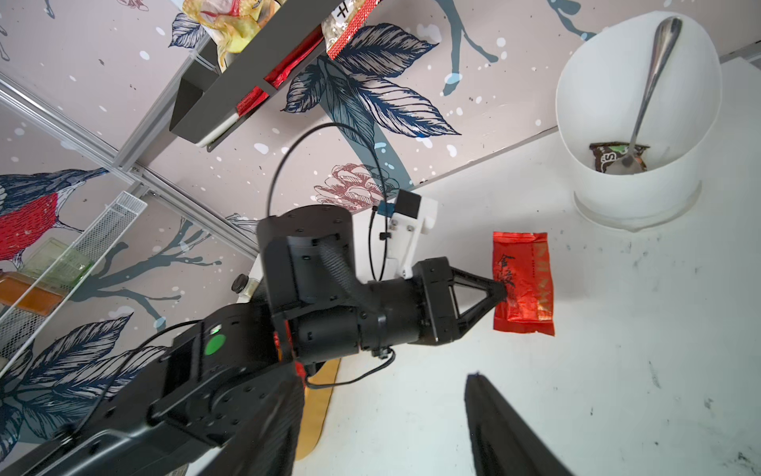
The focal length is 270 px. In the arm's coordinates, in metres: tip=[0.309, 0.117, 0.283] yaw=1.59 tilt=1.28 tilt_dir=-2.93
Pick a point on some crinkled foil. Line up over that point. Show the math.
Crinkled foil: at (523, 283)
Where the gripper would land: (531, 467)
Offset right in the picture ≈ 0.054 m (measured in the arm's xy plane; from this camera angle, the point appears left of the landing spot)
Offset up in the picture ≈ 0.126 m
Picture right, in the arm's axes = (cos(yaw), sin(yaw)) = (cos(1.59), sin(1.59)) = (-0.019, 1.000)
Picture up, in the arm's axes = (-sin(yaw), cos(yaw)) = (-1.000, -0.019)
Move = offset right * picture right + offset up * picture up = 0.054 * (-0.019, 1.000) + 0.126 * (-1.000, -0.019) = (-0.127, 0.052) m
Target = tip + move = (0.309, 0.117) + (-0.127, 0.052) = (0.182, 0.169) m
Length of the move = sqrt((-0.127)^2 + 0.052^2) = 0.137 m
Lined up before the move (within 0.02 m)? 0.137 >= 0.02, so no
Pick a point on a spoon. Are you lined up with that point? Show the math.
Spoon: at (650, 83)
Where the gripper would land: (531, 467)
Offset right in the picture ≈ 0.235 m
Offset up in the picture ≈ 0.267 m
Picture right, in the arm's axes = (cos(yaw), sin(yaw)) = (cos(1.59), sin(1.59)) = (-0.019, 1.000)
Picture up, in the arm's axes = (-sin(yaw), cos(yaw)) = (-1.000, -0.019)
Move = offset right * picture right + offset up * picture up = 0.235 * (-0.019, 1.000) + 0.267 * (-1.000, -0.019) = (-0.271, 0.230) m
Target = tip + move = (0.309, 0.117) + (-0.271, 0.230) = (0.038, 0.347) m
Length of the move = sqrt((-0.271)^2 + 0.230^2) = 0.355 m
Lined up (within 0.02 m)? 0.355 >= 0.02, so no
